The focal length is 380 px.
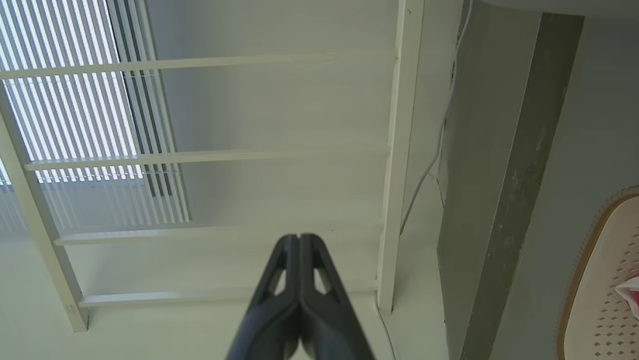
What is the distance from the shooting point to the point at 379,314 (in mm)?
1037

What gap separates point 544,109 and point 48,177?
1.086m

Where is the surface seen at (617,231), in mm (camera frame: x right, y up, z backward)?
(324, -57, -432)

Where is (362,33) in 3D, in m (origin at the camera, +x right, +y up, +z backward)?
(0.101, 0.351, -0.965)

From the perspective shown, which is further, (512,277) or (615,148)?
(512,277)

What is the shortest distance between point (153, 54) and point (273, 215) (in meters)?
0.537

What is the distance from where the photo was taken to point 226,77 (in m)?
0.969

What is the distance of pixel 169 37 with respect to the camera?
0.866 meters

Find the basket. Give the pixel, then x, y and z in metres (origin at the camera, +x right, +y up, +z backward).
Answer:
(605, 340), at (0.363, -0.204, -0.488)

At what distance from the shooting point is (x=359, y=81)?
103.1 centimetres

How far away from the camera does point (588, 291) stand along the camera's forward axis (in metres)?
0.473

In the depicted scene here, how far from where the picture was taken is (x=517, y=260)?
83.6cm

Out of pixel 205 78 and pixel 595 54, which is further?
pixel 205 78

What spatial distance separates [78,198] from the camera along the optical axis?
3.153 ft

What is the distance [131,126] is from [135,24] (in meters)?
0.216

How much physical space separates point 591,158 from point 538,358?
41.6cm

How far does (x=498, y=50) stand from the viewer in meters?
0.773
